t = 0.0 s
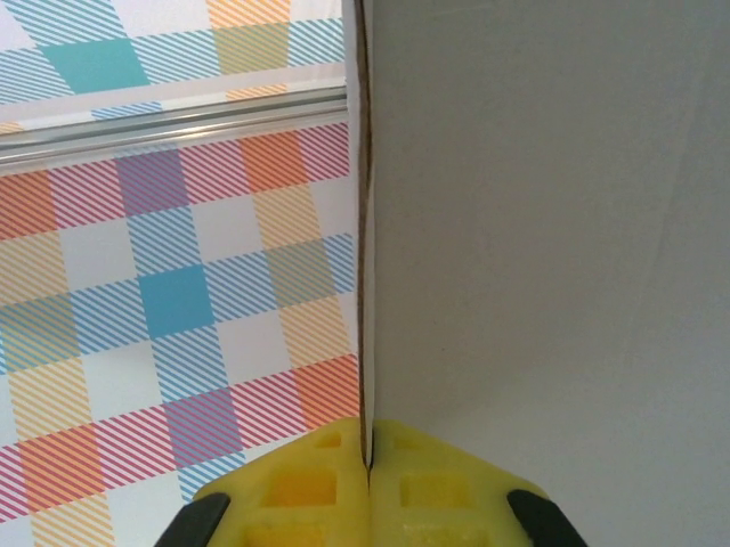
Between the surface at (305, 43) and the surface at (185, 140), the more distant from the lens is the surface at (185, 140).
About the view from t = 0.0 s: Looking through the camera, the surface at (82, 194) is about 61.5 centimeters away.
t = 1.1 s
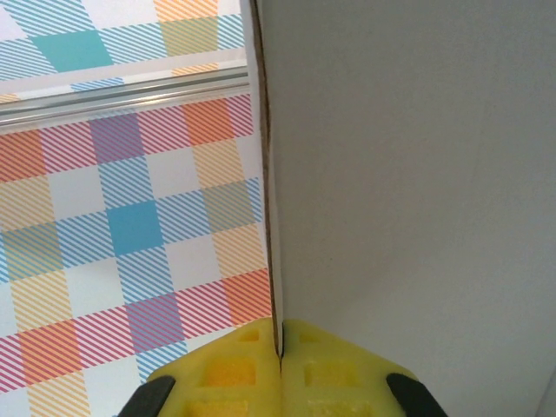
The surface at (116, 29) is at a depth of 49.2 centimeters.
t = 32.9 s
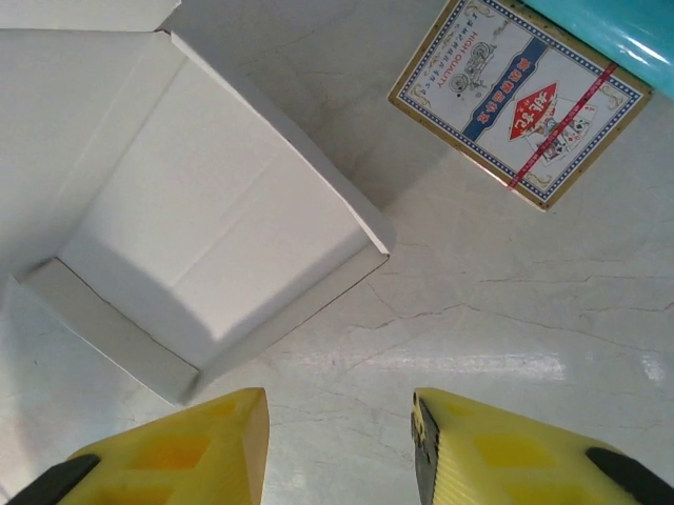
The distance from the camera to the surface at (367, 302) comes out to 24.2 centimeters.
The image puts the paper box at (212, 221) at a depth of 26.5 centimeters.
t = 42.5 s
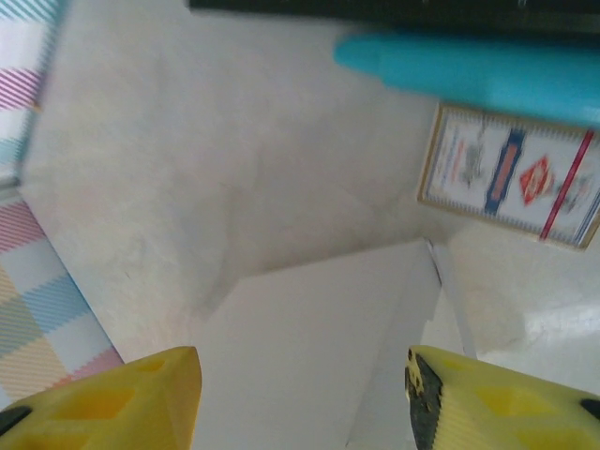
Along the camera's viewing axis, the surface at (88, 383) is 7.1 centimeters out.
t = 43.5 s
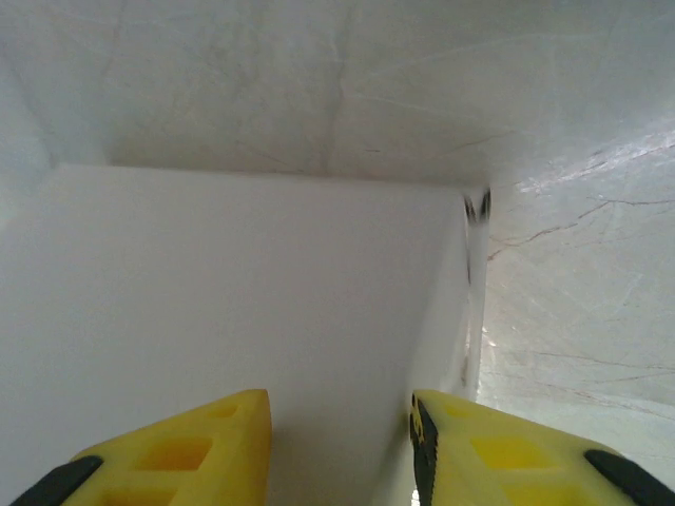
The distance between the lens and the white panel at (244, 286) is 12.5 centimeters.
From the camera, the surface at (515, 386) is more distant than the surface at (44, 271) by 6.6 centimeters.
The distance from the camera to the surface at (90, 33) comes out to 16.4 centimeters.
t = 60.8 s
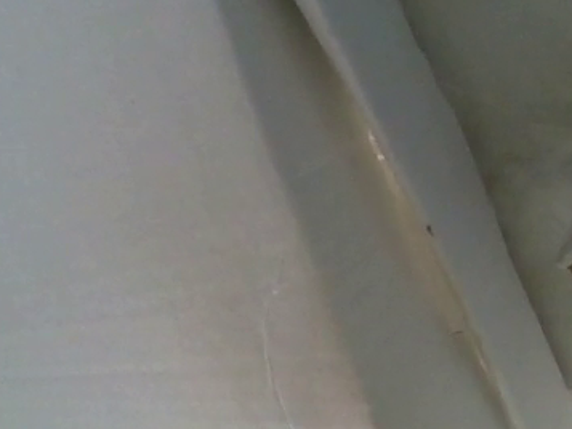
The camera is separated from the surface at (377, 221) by 10.6 centimeters.
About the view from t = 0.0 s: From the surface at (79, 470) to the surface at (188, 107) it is 50.1 centimeters.
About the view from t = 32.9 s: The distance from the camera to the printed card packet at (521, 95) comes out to 17.1 centimeters.
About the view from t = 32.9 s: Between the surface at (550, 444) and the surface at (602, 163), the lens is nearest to the surface at (550, 444).
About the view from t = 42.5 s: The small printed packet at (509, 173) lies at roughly 19.0 centimeters from the camera.
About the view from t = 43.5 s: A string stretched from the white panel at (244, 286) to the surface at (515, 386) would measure 15.7 centimeters.
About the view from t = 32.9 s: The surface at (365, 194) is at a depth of 22.5 centimeters.
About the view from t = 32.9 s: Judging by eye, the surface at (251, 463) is 7.8 centimeters from the camera.
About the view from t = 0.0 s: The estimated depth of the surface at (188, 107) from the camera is 62.7 centimeters.
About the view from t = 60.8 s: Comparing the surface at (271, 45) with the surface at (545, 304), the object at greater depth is the surface at (545, 304).
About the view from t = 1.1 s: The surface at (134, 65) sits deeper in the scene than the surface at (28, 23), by 13.8 centimeters.
